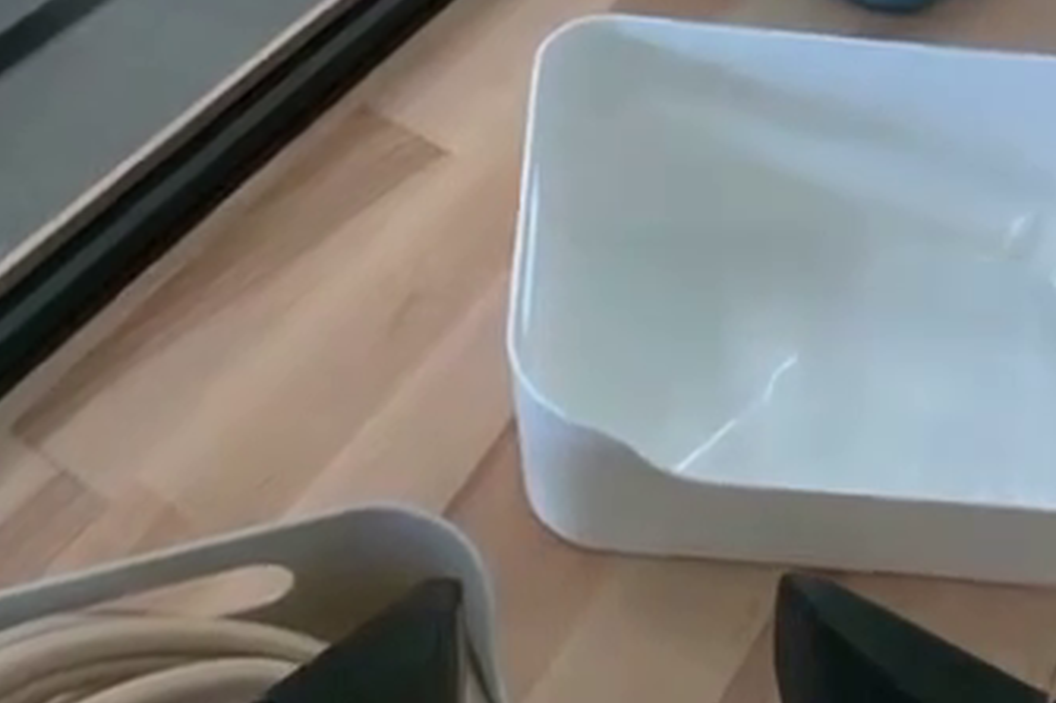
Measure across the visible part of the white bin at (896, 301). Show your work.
Actual size ≈ 15.2 cm
Edges: (905, 571), (945, 49)
Size in the image = √((945 − 905)² + (571 − 49)²) = 524 px
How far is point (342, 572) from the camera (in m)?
0.21
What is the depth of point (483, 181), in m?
0.37
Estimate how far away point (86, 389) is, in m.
0.32
